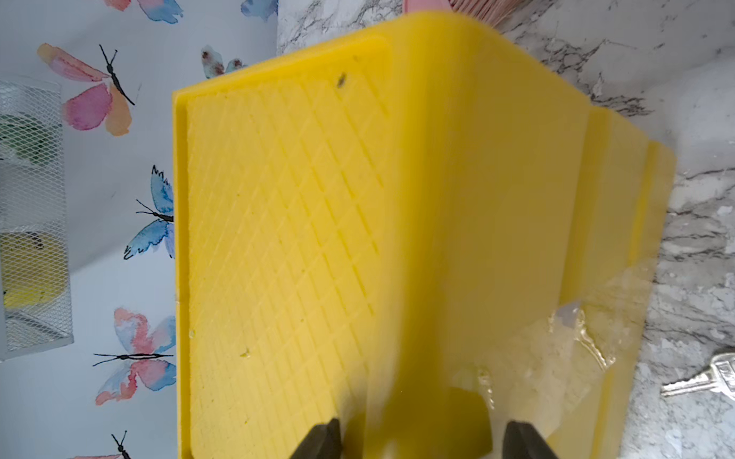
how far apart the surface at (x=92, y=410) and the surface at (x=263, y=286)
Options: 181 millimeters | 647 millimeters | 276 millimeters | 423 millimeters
647 millimeters
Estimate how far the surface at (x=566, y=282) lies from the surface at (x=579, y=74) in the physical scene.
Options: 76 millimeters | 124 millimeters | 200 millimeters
200 millimeters
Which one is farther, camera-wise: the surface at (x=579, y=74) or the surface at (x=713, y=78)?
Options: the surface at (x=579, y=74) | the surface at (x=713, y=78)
the surface at (x=579, y=74)
